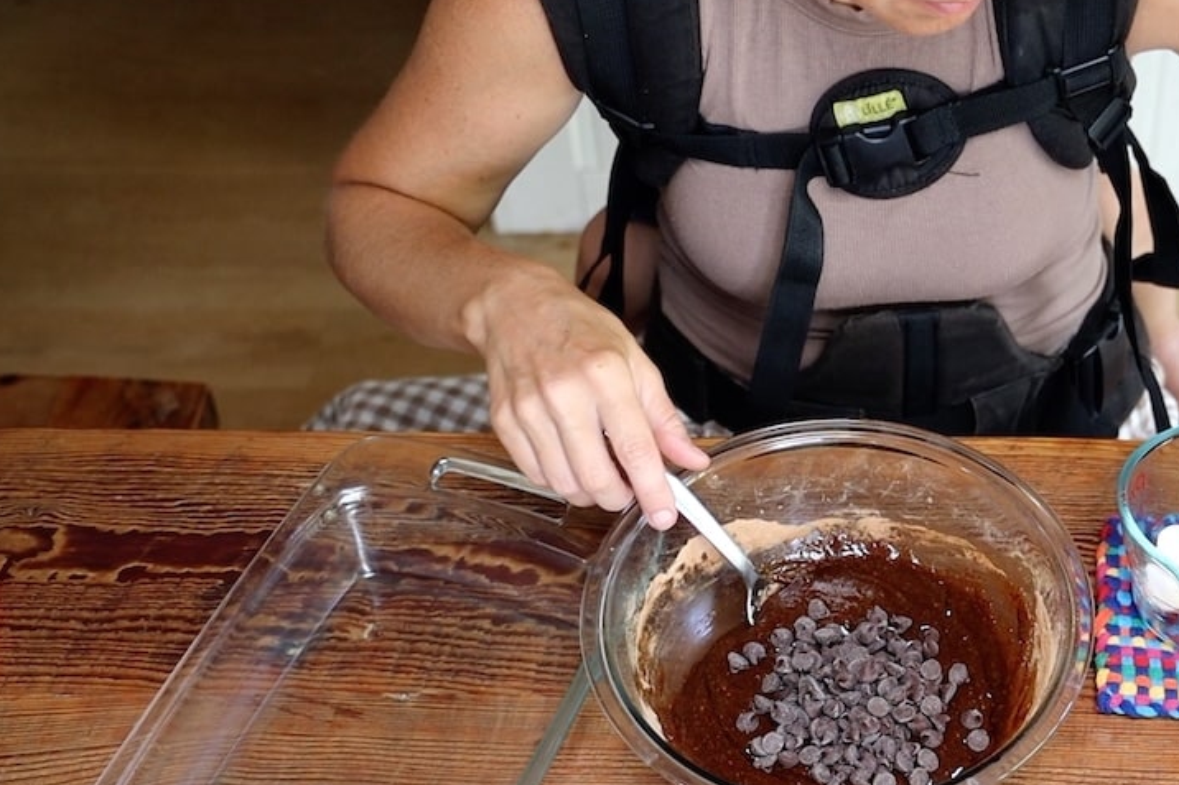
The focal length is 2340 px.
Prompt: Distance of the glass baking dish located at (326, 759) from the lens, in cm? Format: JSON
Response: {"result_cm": 109.5}

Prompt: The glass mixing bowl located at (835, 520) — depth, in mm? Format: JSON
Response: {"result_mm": 1183}

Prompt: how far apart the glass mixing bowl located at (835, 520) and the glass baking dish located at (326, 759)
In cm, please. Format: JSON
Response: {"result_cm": 27.4}

